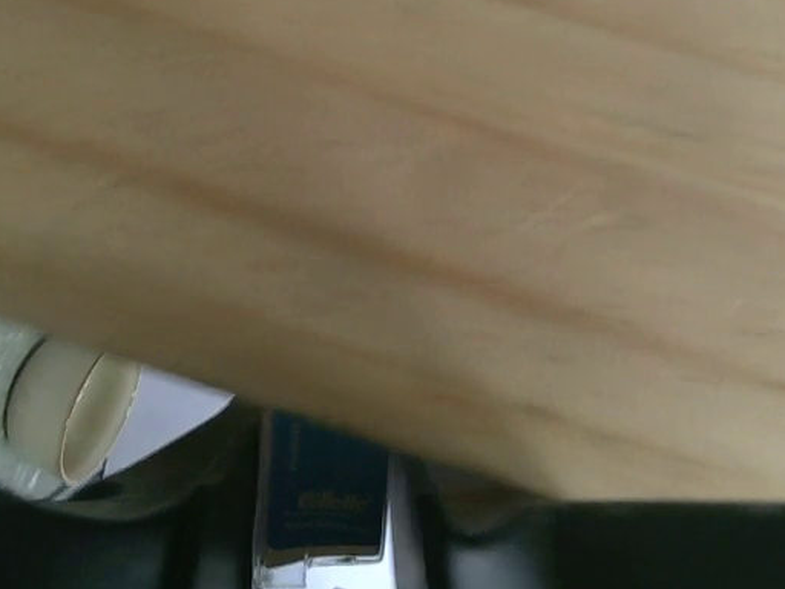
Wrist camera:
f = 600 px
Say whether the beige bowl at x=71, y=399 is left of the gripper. Yes.
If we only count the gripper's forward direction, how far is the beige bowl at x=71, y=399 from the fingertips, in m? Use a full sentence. For the fingertips to be even with the beige bowl at x=71, y=399, the arm must advance 0.172 meters.
